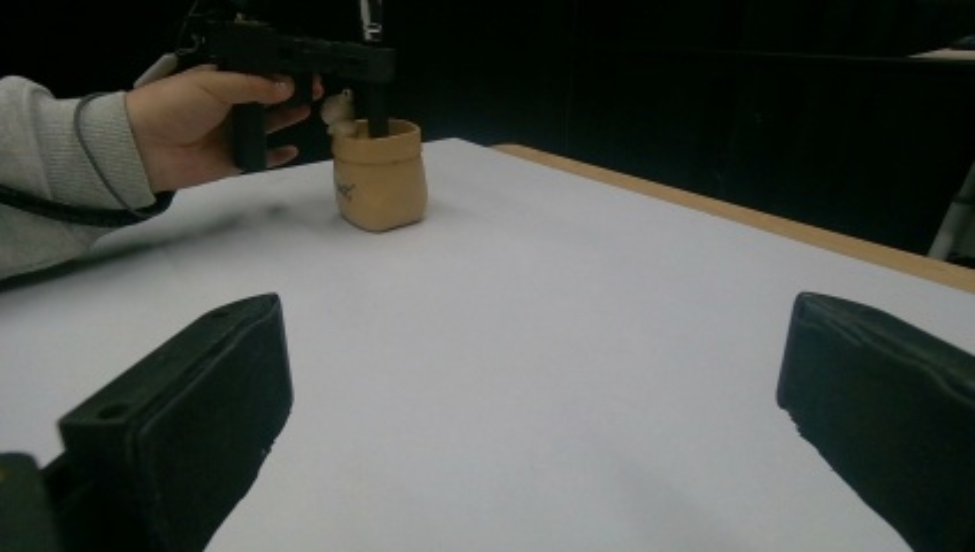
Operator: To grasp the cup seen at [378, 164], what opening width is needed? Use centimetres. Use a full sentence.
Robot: Measured across, the cup seen at [378, 164] comes to 7.3 cm.
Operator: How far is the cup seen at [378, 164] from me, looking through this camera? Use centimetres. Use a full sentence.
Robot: Along the camera's viewing axis, the cup seen at [378, 164] is 38.7 cm out.
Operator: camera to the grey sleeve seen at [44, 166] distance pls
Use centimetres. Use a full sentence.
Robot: The grey sleeve seen at [44, 166] lies at roughly 31.0 cm from the camera.
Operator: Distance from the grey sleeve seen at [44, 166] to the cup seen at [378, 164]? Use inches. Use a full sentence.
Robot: The distance separating the cup seen at [378, 164] and the grey sleeve seen at [44, 166] is roughly 8.2 in.
